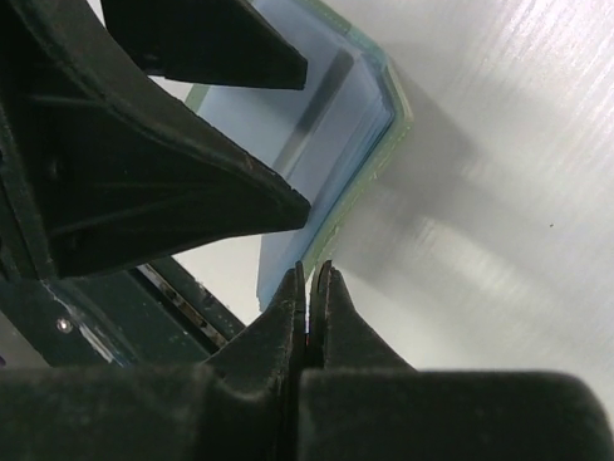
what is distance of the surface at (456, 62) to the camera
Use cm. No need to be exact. Its depth is about 19 centimetres.
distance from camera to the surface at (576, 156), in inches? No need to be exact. 7 inches.
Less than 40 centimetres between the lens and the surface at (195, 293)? yes
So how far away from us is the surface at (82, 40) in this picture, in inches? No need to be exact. Around 4 inches.
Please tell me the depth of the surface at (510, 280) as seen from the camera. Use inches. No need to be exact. Around 8 inches.
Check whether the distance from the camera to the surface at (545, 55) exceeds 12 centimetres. yes
